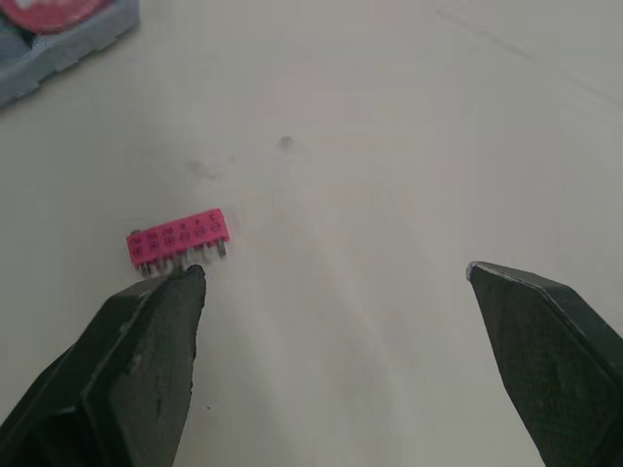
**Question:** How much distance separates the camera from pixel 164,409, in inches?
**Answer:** About 2.7 inches from the camera.

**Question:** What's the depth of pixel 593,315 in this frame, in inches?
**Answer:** Close to 2.5 inches.

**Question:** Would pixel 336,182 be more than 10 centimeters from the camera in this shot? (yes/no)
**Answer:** Yes

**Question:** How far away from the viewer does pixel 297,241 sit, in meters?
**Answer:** That's 0.185 meters.

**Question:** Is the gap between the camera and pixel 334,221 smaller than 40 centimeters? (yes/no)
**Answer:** Yes

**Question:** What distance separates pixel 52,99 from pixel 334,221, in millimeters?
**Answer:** About 169 millimeters apart.

